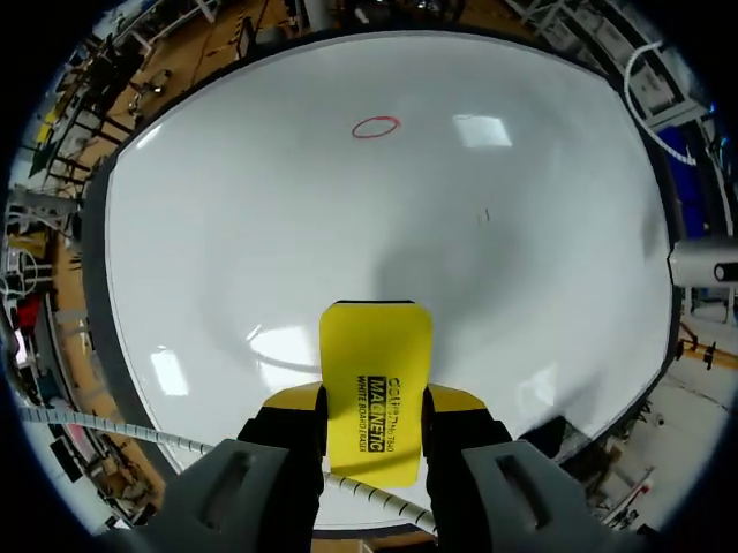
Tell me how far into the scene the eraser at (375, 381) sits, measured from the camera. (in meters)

about 0.092 m

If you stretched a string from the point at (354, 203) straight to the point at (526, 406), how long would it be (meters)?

about 0.246 m

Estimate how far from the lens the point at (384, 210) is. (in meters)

about 0.174 m

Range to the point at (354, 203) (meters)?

about 0.174 m

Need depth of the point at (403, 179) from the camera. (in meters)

about 0.173 m

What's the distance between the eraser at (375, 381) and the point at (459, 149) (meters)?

about 0.184 m

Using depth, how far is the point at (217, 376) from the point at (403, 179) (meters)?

about 0.237 m

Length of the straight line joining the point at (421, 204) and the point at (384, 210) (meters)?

about 0.028 m

